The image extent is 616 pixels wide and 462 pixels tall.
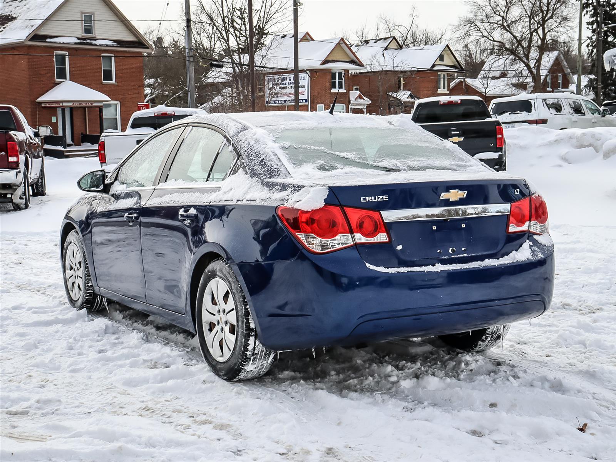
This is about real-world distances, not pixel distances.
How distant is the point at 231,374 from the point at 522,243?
5.58 feet

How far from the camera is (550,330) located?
5.27m

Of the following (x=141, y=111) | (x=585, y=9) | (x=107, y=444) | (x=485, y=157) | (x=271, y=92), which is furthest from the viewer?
(x=585, y=9)

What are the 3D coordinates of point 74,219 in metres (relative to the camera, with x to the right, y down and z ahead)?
(-1.91, -0.10, 6.13)

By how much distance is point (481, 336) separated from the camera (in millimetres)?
4652

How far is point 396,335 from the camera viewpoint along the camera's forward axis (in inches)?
147

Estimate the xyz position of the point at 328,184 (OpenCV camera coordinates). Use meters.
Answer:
(0.10, -0.23, 3.70)

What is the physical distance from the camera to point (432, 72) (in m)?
74.0

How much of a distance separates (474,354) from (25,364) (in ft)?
9.06

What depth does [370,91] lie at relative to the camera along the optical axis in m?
70.8

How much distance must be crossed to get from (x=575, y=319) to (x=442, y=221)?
7.51ft

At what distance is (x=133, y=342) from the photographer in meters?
5.06

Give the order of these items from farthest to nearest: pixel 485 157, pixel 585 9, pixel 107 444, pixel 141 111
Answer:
1. pixel 585 9
2. pixel 141 111
3. pixel 485 157
4. pixel 107 444

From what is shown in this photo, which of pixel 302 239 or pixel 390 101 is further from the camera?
pixel 390 101

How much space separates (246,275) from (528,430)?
154 cm

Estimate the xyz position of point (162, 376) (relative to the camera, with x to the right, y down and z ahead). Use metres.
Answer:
(-0.83, 0.83, 4.29)

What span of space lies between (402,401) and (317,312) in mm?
666

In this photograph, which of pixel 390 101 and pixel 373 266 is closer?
pixel 373 266

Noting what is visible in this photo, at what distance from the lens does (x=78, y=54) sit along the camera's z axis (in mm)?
44219

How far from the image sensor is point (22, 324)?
5570mm

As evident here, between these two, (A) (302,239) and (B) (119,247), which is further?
(B) (119,247)

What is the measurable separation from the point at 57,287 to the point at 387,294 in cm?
449

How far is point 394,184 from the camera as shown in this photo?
12.2 feet
